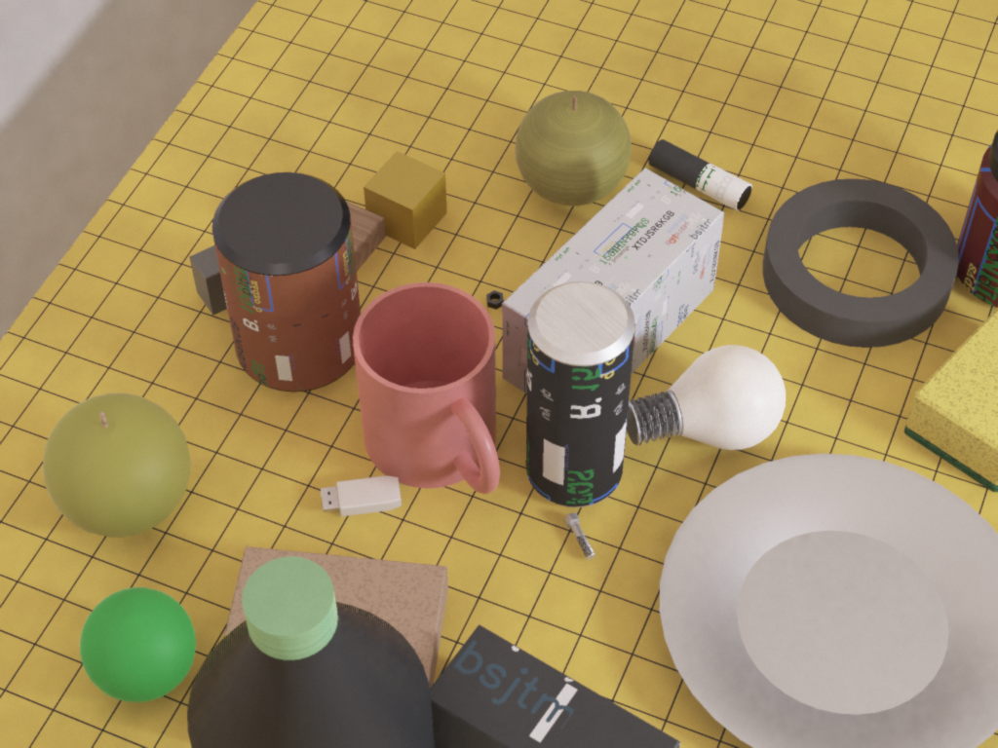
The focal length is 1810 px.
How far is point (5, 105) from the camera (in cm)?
122.2
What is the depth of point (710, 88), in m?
1.181
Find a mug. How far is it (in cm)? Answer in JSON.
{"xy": [429, 355], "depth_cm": 101.3}
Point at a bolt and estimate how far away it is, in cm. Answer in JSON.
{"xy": [579, 535], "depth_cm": 96.5}
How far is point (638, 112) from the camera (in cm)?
116.8
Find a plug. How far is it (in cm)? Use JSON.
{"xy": [362, 496], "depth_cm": 97.8}
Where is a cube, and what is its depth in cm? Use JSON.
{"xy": [407, 198], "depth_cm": 107.5}
